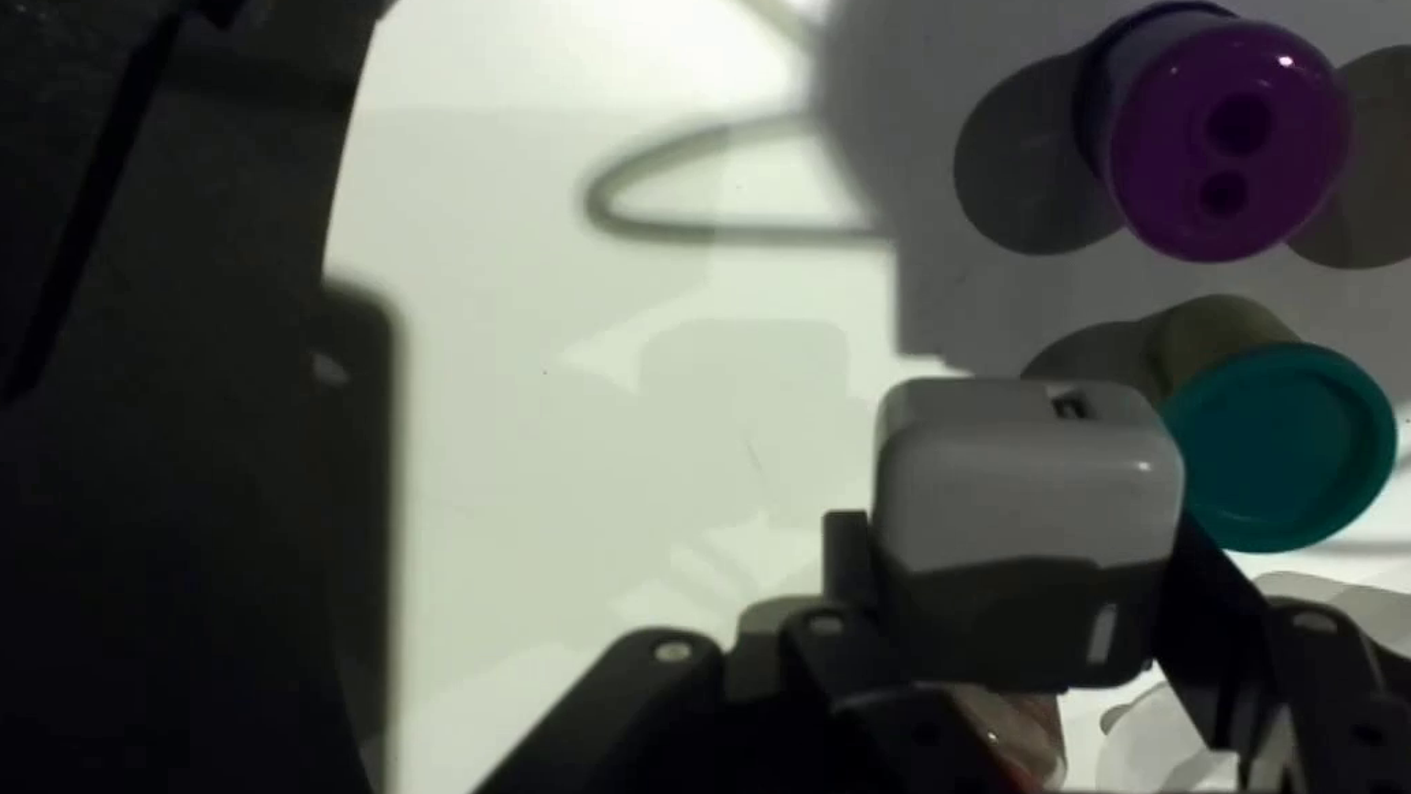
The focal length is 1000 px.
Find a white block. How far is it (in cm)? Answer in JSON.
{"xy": [1030, 485], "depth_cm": 14.8}
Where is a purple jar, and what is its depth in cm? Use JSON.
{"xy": [1227, 144], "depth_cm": 18.5}
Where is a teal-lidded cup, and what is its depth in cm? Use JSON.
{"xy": [1281, 450], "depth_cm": 22.5}
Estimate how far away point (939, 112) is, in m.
0.247
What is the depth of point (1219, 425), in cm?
22.3
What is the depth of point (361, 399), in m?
0.303
